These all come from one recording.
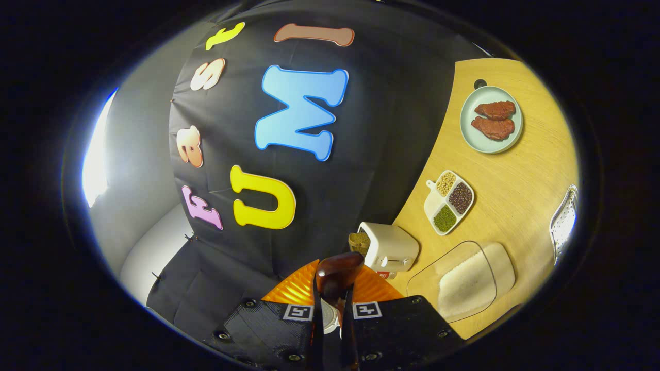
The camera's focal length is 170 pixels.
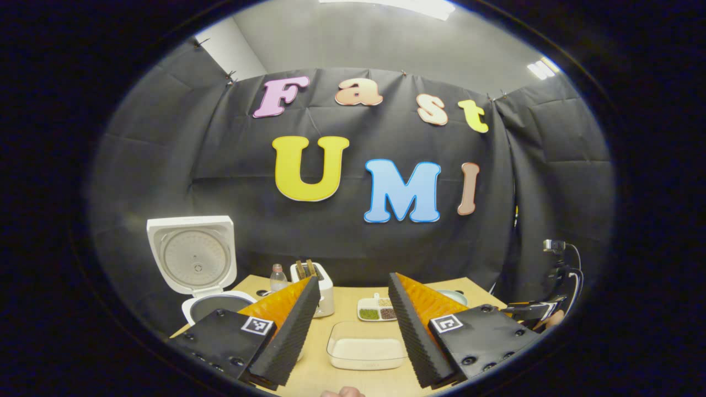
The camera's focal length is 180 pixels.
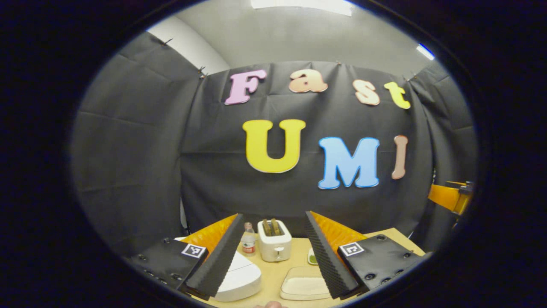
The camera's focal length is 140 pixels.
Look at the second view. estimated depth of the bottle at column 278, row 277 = 533 mm
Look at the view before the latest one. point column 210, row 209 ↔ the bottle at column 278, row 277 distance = 574 mm
